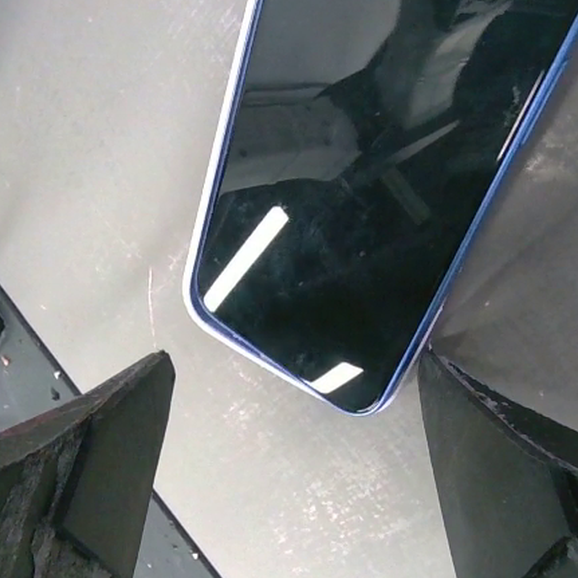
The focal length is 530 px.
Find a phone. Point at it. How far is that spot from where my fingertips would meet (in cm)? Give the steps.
Where the fingertips would meet: at (296, 364), depth: about 14.9 cm
Phone: at (388, 93), depth: about 12.6 cm
Forward = object depth - fingertip depth = 12.6 - 14.9 = -2.3 cm
Right of the fingertips: about 2.3 cm
Down from the fingertips: about -6.8 cm
Distance = sqrt(forward^2 + right^2 + down^2) = sqrt((-2.3)^2 + 2.3^2 + (-6.8)^2) = 7.5 cm
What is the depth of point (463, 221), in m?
0.129
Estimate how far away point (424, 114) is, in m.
0.124
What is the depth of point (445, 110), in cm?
12.2
